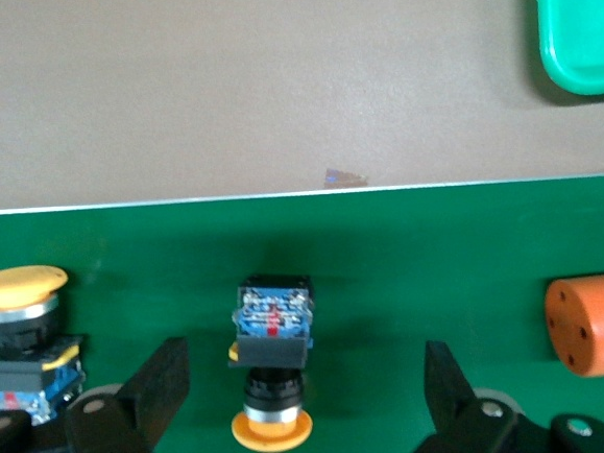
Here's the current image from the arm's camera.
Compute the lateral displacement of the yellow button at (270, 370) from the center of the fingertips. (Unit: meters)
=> 0.019 m left
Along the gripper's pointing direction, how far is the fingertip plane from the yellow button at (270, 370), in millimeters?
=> 21 mm
